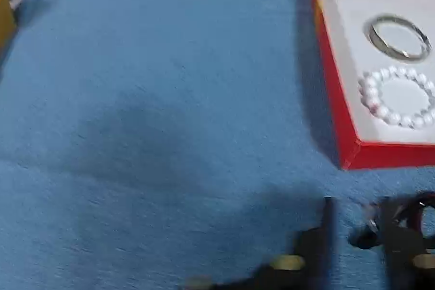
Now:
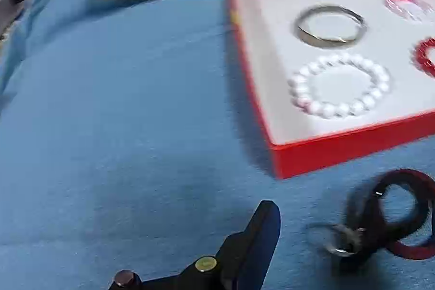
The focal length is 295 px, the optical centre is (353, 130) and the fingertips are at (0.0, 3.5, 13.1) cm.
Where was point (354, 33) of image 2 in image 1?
[418, 52]
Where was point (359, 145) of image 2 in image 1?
[417, 158]
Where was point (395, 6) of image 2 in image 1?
out of view
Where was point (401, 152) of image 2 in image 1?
out of view
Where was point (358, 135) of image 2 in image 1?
[420, 149]
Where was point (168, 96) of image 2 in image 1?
[234, 57]
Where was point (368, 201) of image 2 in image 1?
[409, 208]
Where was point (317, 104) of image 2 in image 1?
[385, 110]
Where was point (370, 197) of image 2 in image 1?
[412, 205]
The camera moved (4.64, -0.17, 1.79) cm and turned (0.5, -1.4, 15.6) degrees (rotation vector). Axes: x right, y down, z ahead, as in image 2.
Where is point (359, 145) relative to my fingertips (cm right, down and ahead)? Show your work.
Same point in image 1: (417, 158)
Lens distortion: small
Corrected for the turn = (417, 158) rotated by (-0.5, 1.4, -15.6) degrees = (430, 141)
Disparity in x = 430 - 359 = 71 px
Pixels from centre = 430 - 353 = 77 px
Depth = (focal length * move right - pixels from centre * move ahead) / disparity = (295 * 4.64 - 77 * 1.79) / 71 = (1368.8 - 137.83) / 71 = 1230.97 / 71 = 17.3 cm
Right of the camera = (x - centre x) * depth / focal length = (359 - 353) * 17.3 / 295 = 0.4 cm
Down from the camera = (y - centre y) * depth / focal length = (145 - 130) * 17.3 / 295 = 0.9 cm
Offset = (right, down, depth) - fingertips = (0.4, 0.9, 17.3) - (0.0, 3.5, 13.1) = (0.4, -2.6, 4.2) cm
Would closing now pinch that exact spot? no
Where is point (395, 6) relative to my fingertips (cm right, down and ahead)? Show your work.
Same point in image 1: out of view, so can't triangulate
Depth by eye: about 29.6 cm
Right of the camera: about 4.5 cm
Down from the camera: about -13.4 cm
Offset = (right, down, depth) - fingertips = (4.5, -13.4, 29.6) - (0.0, 3.5, 13.1) = (4.5, -16.9, 16.5) cm
Would closing now pinch that exact spot? no
